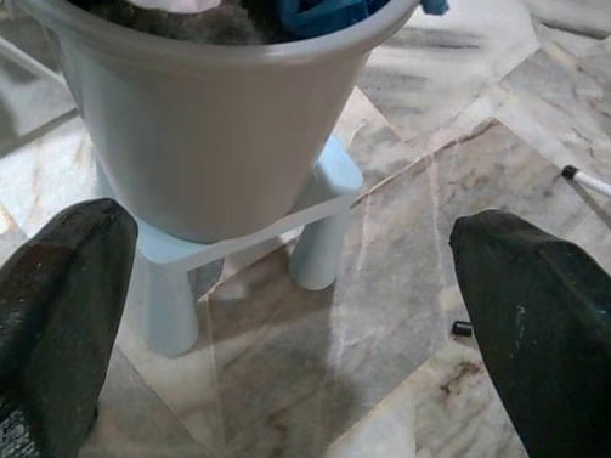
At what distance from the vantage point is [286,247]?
923 millimetres

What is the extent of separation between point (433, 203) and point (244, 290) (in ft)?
1.419

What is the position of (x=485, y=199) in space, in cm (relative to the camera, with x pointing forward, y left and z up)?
(106.8, -37.5, 6.2)

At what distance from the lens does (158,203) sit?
51.3 cm

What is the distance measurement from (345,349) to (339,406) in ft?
0.307

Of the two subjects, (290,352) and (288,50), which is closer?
(288,50)

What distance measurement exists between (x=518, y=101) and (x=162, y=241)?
39.26 inches

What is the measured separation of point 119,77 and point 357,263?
2.226ft

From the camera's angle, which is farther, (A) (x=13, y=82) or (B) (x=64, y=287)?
(A) (x=13, y=82)

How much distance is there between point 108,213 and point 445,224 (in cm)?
98.2

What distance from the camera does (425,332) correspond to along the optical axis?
35.38 inches

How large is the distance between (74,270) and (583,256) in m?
0.075

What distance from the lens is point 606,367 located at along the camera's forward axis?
0.209ft

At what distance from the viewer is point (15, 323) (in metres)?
0.059

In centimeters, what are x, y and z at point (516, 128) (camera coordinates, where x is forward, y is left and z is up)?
(118.9, -49.2, 23.6)

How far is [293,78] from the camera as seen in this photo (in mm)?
334

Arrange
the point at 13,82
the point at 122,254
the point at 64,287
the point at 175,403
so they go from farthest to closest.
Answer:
the point at 13,82
the point at 175,403
the point at 122,254
the point at 64,287

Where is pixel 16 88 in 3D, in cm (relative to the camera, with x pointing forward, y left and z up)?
(98.9, 59.4, 28.9)

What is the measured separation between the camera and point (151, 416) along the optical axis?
2.460 ft

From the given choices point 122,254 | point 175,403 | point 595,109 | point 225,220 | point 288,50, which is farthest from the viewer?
point 595,109

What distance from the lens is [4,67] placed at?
1.007 metres

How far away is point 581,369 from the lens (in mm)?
68

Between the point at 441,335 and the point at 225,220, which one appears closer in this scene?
the point at 225,220
